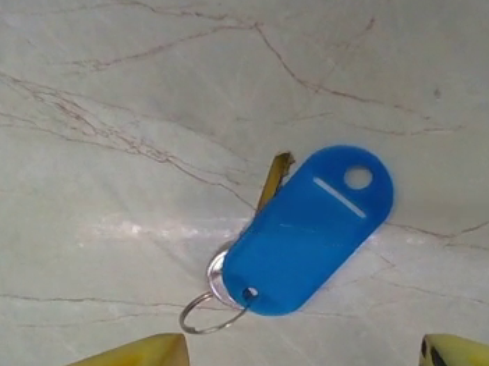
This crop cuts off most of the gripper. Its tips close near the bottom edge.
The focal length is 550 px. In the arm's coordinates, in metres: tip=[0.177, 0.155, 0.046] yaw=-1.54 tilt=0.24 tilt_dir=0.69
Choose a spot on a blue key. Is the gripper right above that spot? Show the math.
Blue key: pixel (304, 230)
Going straight down, the gripper lands at: (324, 268)
Offset right in the picture ~ -0.004 m
Offset up in the picture ~ 0.010 m
Picture right, in the arm's axes = (cos(yaw), sin(yaw)) = (cos(-1.54), sin(-1.54)) = (0.031, -1.000)
Picture up, in the arm's axes = (-sin(yaw), cos(yaw)) = (1.000, 0.031)
Move = offset right * picture right + offset up * picture up = -0.004 * (0.031, -1.000) + 0.010 * (1.000, 0.031) = (0.010, 0.004) m
New position = tip + move = (0.177, 0.155) + (0.010, 0.004) = (0.187, 0.159) m
Distance to move = sqrt(0.010**2 + 0.004**2) = 0.011 m
Lined up (within 0.02 m)? 0.011 < 0.02, so yes
